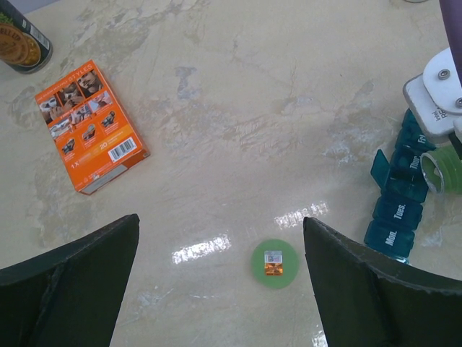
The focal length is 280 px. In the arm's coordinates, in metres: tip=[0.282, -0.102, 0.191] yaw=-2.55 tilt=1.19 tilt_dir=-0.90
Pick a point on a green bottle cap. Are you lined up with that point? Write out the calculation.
Green bottle cap: at (275, 259)
Going straight down, the gripper lands at: (254, 249)
Offset right in the image ~ 0.022 m
Offset up in the image ~ -0.011 m
Image right, in the arm's axes = (cos(yaw), sin(yaw)) = (cos(-2.55), sin(-2.55)) = (-0.830, -0.558)
Image up, in the arm's axes = (-sin(yaw), cos(yaw)) = (0.558, -0.830)
Move = offset right * image right + offset up * image up = 0.022 * (-0.830, -0.558) + (-0.011) * (0.558, -0.830) = (-0.024, -0.003) m
Target = tip + move = (0.282, -0.102) + (-0.024, -0.003) = (0.258, -0.105) m
Length of the move = sqrt((-0.024)**2 + (-0.003)**2) = 0.024 m
Lined up (within 0.02 m)? 0.024 >= 0.02, so no
